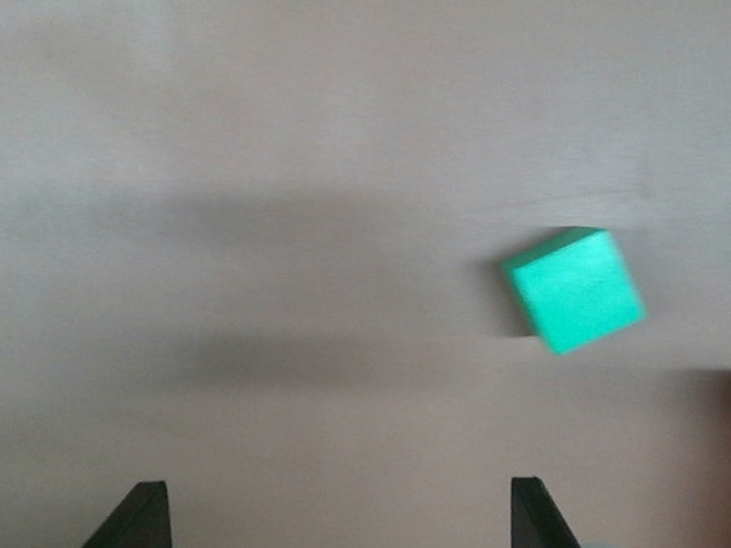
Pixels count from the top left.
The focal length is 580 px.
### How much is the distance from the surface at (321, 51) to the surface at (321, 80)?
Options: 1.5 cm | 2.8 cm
1.5 cm

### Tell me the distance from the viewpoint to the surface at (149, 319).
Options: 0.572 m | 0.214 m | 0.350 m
0.350 m

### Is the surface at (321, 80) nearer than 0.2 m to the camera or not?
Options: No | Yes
No

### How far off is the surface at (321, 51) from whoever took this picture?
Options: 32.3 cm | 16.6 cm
32.3 cm

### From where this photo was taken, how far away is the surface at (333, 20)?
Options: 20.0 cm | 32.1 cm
32.1 cm

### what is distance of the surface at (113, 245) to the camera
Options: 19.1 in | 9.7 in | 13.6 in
13.6 in

